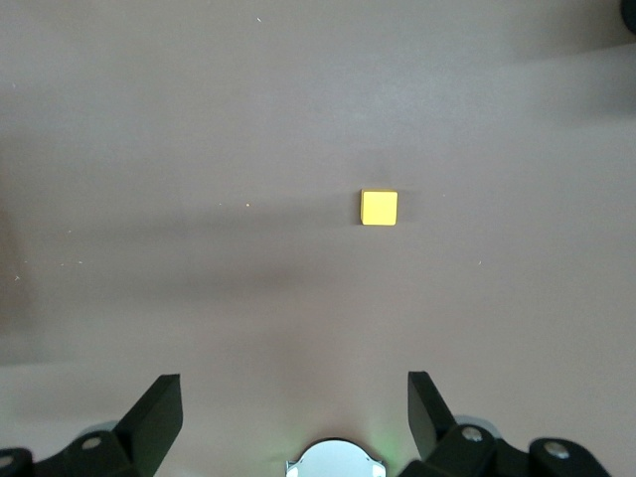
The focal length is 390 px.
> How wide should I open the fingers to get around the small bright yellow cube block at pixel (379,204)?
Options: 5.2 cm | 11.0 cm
5.2 cm
